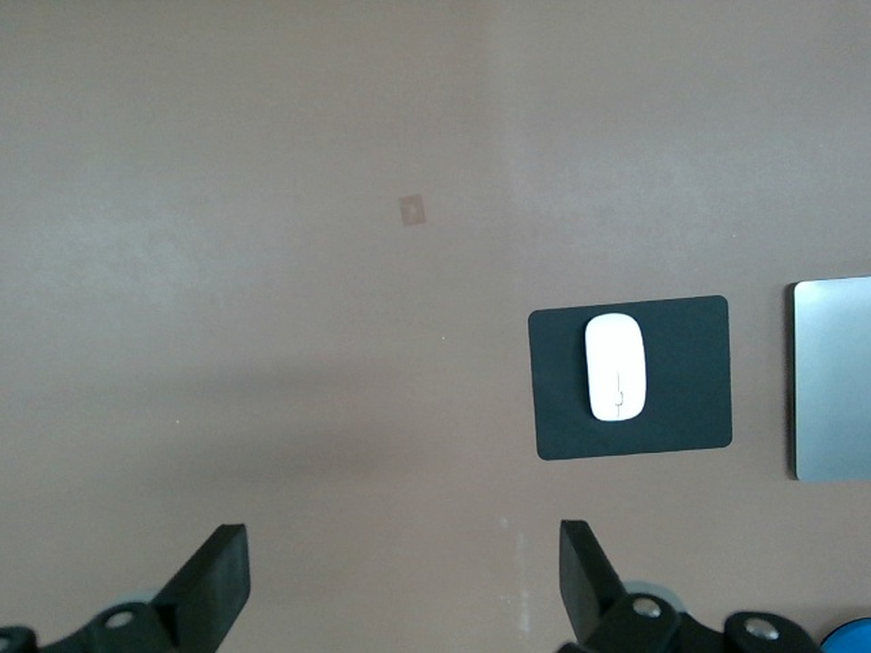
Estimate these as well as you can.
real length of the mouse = 11.2 centimetres.
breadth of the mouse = 6.0 centimetres.
